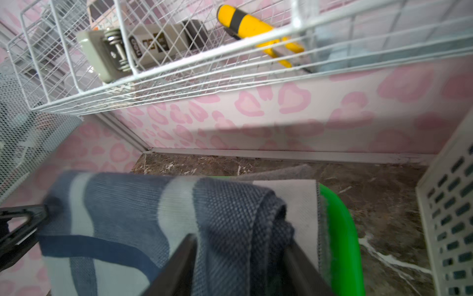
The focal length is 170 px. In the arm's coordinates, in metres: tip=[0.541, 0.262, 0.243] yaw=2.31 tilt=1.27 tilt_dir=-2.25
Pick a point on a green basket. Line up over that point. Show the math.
Green basket: at (345, 266)
Going straight down, the gripper lands at: (300, 291)
Error right in the image ≈ 0.061 m
Error up in the image ≈ 0.007 m
Image right, in the arm's axes = (cos(yaw), sin(yaw)) = (cos(2.31), sin(2.31)) = (-0.674, 0.739)
Image up, in the arm's axes = (-sin(yaw), cos(yaw)) = (-0.739, -0.674)
Move = error right * image right + error up * image up = 0.061 * (-0.674, 0.739) + 0.007 * (-0.739, -0.674) = (-0.046, 0.040) m
Target = tip + move = (0.541, 0.262) + (-0.046, 0.040) = (0.495, 0.302) m
Length of the move = sqrt((-0.046)^2 + 0.040^2) = 0.061 m
Lined up before moving (within 0.02 m)? 0.061 >= 0.02, so no
